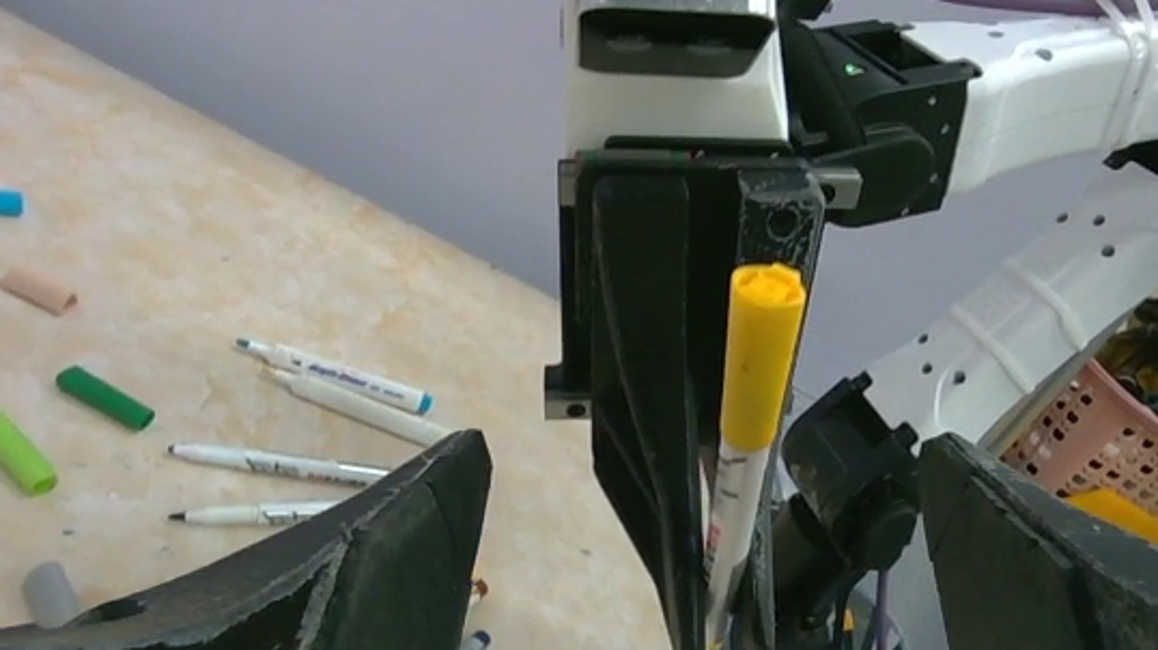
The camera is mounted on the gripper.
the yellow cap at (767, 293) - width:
0.4 in
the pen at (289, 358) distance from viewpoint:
18.6 in
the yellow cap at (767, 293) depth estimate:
5.3 in
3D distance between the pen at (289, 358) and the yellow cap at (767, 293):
16.4 in
